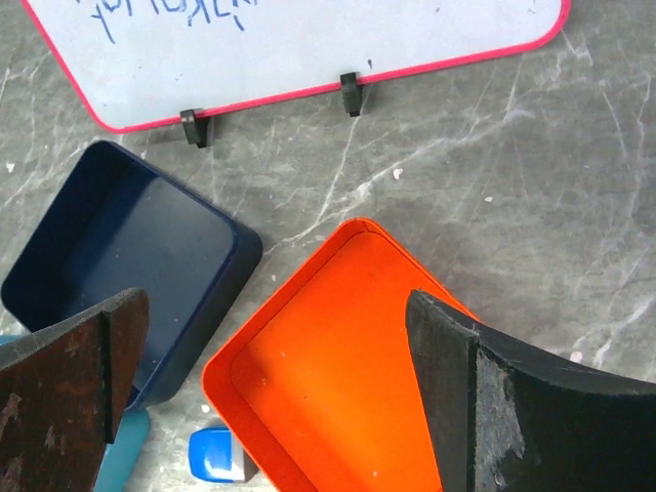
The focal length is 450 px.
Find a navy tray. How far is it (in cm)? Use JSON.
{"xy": [129, 233], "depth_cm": 44.8}
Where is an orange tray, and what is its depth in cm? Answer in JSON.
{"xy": [311, 383], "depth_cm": 37.1}
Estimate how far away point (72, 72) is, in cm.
41.2
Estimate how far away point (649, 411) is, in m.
0.05
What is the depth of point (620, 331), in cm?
31.7
